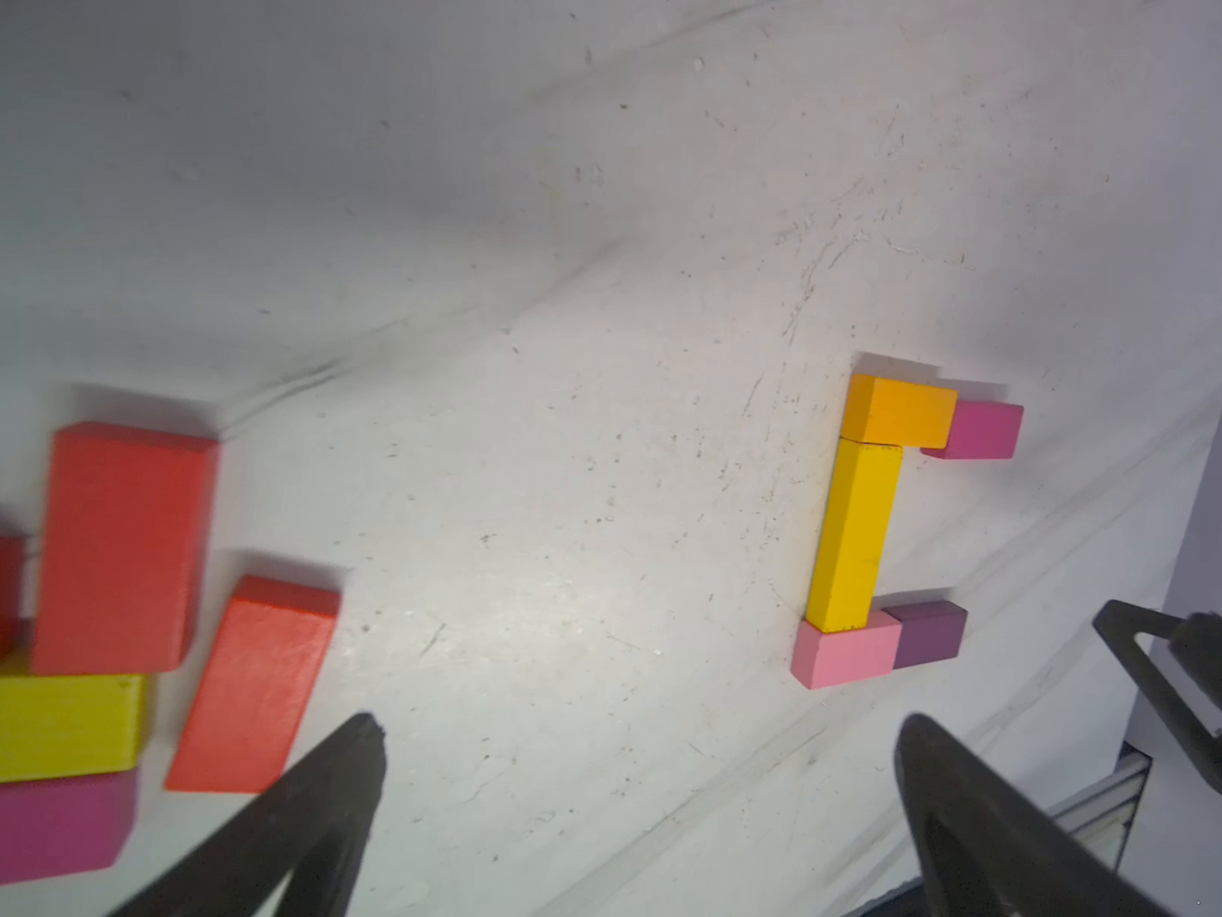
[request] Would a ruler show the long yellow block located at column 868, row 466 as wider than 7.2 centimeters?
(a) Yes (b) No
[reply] b
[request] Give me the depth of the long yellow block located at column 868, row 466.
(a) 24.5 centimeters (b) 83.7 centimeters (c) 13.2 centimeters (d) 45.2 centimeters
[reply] a
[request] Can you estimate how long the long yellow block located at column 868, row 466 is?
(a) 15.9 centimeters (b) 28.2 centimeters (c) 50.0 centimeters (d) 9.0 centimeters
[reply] d
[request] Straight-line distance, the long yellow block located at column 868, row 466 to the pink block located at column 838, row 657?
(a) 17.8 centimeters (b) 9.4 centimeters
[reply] b
